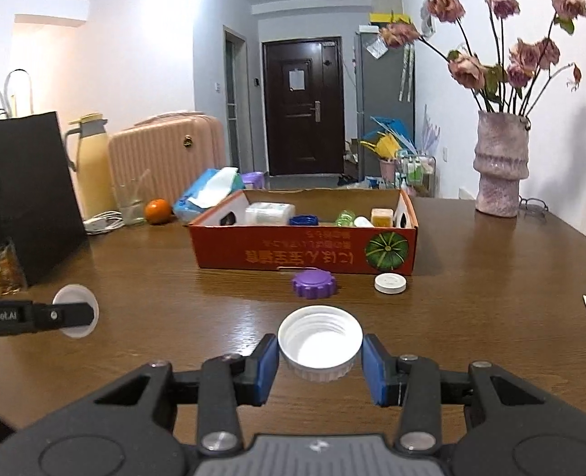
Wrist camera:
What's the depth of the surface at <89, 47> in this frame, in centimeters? 273.0 centimeters
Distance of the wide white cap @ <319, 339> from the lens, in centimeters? 13.9 centimeters
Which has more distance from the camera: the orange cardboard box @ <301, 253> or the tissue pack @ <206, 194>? the tissue pack
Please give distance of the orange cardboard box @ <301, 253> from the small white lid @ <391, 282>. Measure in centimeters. 12.9 centimeters
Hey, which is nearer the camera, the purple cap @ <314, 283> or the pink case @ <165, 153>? the purple cap
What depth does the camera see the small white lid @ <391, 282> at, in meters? 0.414 meters
